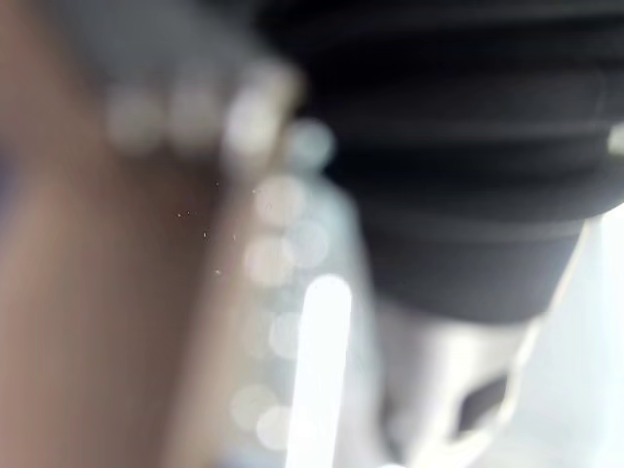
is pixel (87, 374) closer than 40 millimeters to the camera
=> No
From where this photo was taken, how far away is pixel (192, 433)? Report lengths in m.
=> 0.071
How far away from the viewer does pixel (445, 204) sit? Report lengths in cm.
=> 7.3
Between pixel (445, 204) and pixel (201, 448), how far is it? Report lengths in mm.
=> 85
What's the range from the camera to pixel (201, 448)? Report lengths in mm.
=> 72
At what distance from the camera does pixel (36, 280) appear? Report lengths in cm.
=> 6.9
